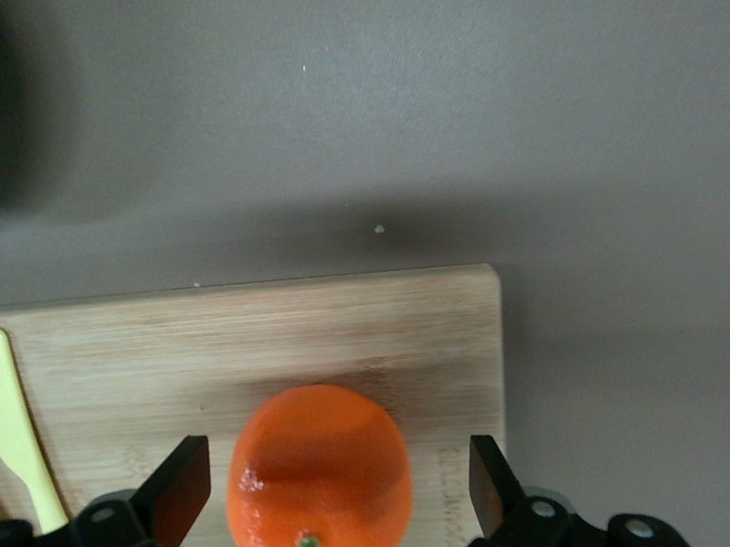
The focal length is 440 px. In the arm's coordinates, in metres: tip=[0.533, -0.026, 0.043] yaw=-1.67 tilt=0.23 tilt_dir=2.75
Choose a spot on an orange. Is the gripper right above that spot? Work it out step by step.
Orange: pixel (321, 475)
Spot straight below the gripper: (340, 445)
Gap right in the picture ≈ -0.005 m
Gap up in the picture ≈ 0.000 m
Picture right, in the arm's axes = (cos(yaw), sin(yaw)) = (cos(-1.67), sin(-1.67)) = (-0.099, -0.995)
Picture up, in the arm's axes = (-sin(yaw), cos(yaw)) = (0.995, -0.099)
Move = gap right * picture right + gap up * picture up = -0.005 * (-0.099, -0.995) + 0.000 * (0.995, -0.099) = (0.000, 0.005) m
Target = tip + move = (0.533, -0.026) + (0.000, 0.005) = (0.533, -0.021) m
Distance to move = sqrt(0.000^2 + 0.005^2) = 0.005 m
Lined up (within 0.02 m)? 0.005 < 0.02, so yes
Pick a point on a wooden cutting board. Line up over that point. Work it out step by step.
Wooden cutting board: pixel (128, 375)
Spot straight below the gripper: (340, 445)
Gap right in the picture ≈ -0.103 m
Gap up in the picture ≈ 0.007 m
Picture right, in the arm's axes = (cos(yaw), sin(yaw)) = (cos(-1.67), sin(-1.67)) = (-0.099, -0.995)
Picture up, in the arm's axes = (-sin(yaw), cos(yaw)) = (0.995, -0.099)
Move = gap right * picture right + gap up * picture up = -0.103 * (-0.099, -0.995) + 0.007 * (0.995, -0.099) = (0.017, 0.102) m
Target = tip + move = (0.533, -0.026) + (0.017, 0.102) = (0.550, 0.076) m
Distance to move = sqrt(0.017^2 + 0.102^2) = 0.103 m
Already lined up (within 0.02 m)? 0.103 >= 0.02, so no
